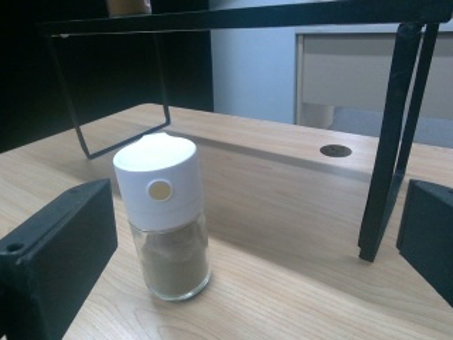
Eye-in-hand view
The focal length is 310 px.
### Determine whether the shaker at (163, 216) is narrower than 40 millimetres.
No

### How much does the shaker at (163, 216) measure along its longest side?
175 millimetres end to end.

